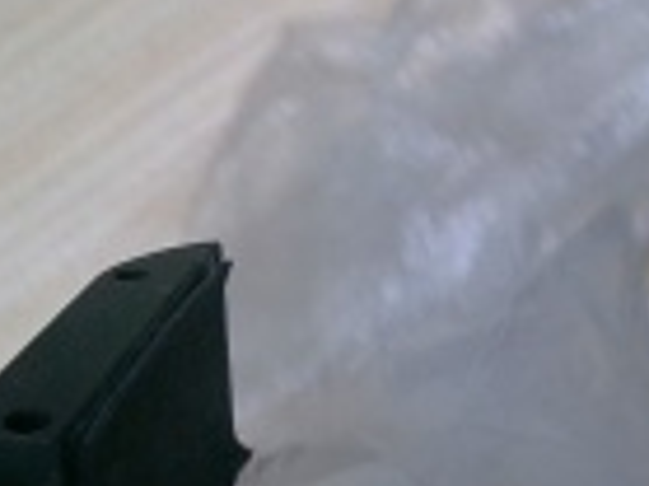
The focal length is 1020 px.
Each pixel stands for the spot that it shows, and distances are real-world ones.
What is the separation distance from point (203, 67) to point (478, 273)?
0.230 ft

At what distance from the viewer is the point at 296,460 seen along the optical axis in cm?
18.2

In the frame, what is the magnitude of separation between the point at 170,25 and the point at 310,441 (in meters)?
0.090

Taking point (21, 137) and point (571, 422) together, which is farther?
point (21, 137)

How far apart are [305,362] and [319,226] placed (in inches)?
1.03

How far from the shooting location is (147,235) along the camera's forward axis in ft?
0.662

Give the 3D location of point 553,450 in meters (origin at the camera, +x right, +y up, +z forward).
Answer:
(0.040, -0.036, 0.173)

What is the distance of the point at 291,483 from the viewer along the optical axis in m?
0.181

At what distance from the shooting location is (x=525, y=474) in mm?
172

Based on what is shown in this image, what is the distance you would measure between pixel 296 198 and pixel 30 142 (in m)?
0.055

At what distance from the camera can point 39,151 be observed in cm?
21.2

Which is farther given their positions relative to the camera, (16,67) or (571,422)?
(16,67)

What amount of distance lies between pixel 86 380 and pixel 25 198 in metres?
0.135

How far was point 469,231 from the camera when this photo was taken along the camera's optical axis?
18.8 cm

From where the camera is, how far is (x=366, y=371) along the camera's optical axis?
0.605 feet

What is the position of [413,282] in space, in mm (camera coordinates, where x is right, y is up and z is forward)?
(17, -7, 188)

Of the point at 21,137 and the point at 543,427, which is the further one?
the point at 21,137

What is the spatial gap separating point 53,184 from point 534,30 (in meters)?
0.099

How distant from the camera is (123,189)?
0.206 metres

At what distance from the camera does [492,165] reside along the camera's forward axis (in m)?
0.191

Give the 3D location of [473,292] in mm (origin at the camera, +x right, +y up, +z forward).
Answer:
(28, -9, 185)
